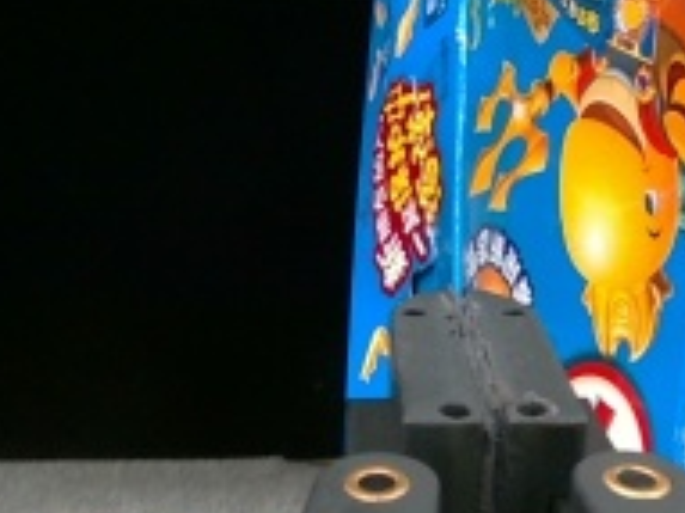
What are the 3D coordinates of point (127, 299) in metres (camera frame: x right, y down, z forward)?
(-0.362, 0.075, 1.343)

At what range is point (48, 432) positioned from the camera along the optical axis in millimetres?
1437

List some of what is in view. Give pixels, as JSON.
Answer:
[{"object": "box", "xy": [564, 138]}]

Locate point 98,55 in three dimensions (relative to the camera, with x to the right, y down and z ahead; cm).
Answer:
(-36.1, -29.8, 120.1)

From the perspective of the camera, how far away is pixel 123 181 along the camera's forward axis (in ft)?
4.164

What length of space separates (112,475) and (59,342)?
0.966ft

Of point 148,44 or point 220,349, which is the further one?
point 220,349

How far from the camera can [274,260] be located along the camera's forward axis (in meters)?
1.329

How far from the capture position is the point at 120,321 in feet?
4.455

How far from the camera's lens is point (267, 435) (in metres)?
1.455

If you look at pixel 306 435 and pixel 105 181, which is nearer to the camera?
pixel 105 181

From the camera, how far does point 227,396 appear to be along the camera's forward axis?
4.665 feet

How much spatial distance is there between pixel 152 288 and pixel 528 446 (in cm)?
130.3

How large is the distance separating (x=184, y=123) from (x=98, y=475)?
0.700m

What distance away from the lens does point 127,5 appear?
1179 millimetres

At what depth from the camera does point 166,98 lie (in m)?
1.228

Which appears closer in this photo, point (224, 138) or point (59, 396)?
point (224, 138)

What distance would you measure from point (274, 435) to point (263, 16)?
74.2 centimetres
